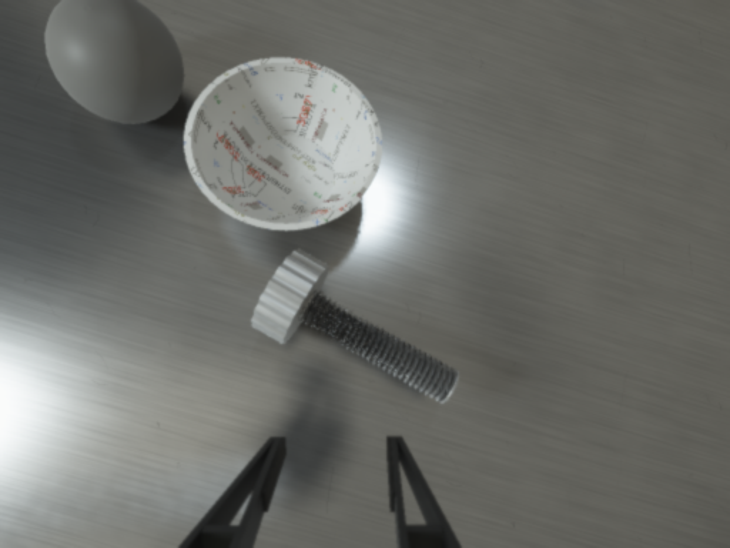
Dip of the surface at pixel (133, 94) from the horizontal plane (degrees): 75°
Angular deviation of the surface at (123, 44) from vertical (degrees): 53°
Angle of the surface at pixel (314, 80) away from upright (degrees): 23°
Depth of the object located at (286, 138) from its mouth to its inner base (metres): 0.038 m
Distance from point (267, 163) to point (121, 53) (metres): 0.089 m
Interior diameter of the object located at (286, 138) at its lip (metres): 0.098 m
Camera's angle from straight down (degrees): 16°
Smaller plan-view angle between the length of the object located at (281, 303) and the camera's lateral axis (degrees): 29°
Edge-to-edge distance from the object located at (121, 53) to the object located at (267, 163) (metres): 0.023 m
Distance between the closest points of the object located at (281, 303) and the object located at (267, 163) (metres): 0.010 m
